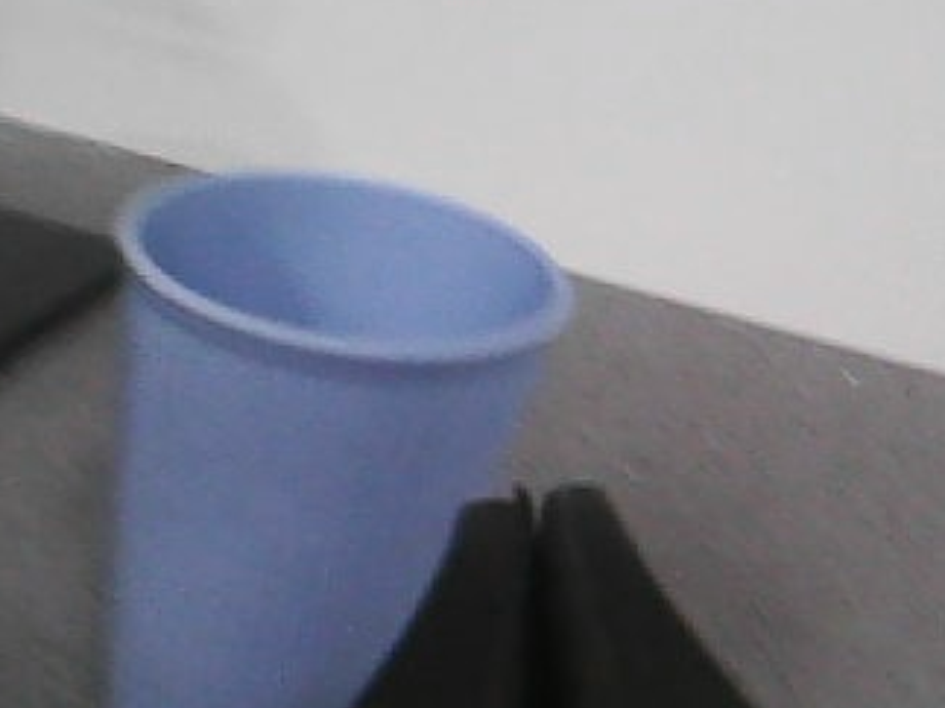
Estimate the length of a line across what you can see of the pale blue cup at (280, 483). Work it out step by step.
Physical size ≈ 7.0 cm
Opposite edges: (117, 481), (500, 487)
Apparent size = sqrt((500 - 117)^2 + (487 - 481)^2) = 383 px
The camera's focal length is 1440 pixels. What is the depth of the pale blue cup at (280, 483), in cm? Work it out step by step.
Depth = focal length * physical size / apparent size = 1440 * 7.0 / 383 = 26.3 cm
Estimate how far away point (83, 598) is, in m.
0.315
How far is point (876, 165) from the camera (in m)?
0.523
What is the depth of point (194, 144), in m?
0.570
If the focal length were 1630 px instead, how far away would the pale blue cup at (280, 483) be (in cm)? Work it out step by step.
Depth = focal length * physical size / apparent size = 1630 * 7.0 / 383 = 29.8 cm
